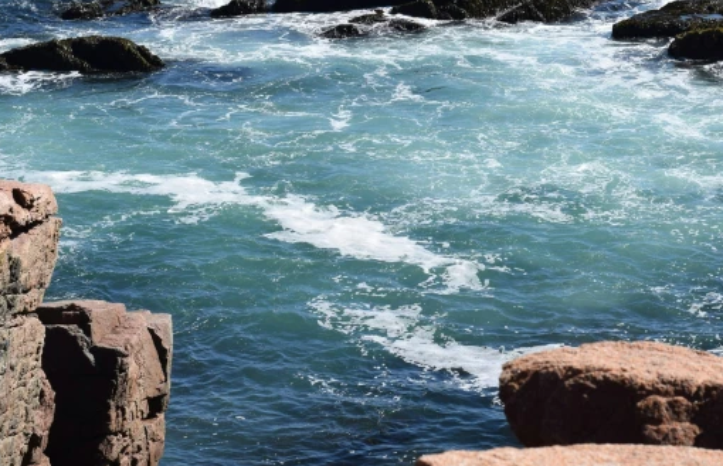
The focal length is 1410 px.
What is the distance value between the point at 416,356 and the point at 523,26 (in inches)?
996

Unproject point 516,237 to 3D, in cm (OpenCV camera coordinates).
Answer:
(352, 10, 3182)

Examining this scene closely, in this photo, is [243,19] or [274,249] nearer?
[274,249]

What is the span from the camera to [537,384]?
1464 centimetres

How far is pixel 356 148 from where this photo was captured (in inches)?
1491

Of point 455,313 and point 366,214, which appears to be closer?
point 455,313

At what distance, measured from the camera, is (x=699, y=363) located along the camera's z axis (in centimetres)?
1498

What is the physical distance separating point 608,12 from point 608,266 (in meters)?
22.8

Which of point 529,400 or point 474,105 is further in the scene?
point 474,105

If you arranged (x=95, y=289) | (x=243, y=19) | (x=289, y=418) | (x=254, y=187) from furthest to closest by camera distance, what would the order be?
(x=243, y=19) > (x=254, y=187) > (x=95, y=289) > (x=289, y=418)

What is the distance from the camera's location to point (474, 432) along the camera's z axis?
23.7 meters

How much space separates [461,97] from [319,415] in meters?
19.1

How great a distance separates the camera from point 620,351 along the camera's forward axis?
49.7 ft

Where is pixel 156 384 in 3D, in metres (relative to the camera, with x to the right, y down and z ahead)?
(-2.85, 2.11, 19.68)

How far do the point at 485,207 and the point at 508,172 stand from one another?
2630mm

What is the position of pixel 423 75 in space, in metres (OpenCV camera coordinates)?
(1.93, -4.91, 43.94)

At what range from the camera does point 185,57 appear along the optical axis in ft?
151

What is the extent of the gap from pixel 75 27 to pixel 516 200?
21.6m

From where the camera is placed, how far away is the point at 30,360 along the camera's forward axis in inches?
672

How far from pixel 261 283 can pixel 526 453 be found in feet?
60.6

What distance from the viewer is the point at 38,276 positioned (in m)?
16.8

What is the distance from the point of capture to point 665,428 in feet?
45.0

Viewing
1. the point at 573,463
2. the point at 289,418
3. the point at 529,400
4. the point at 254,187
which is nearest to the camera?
the point at 573,463
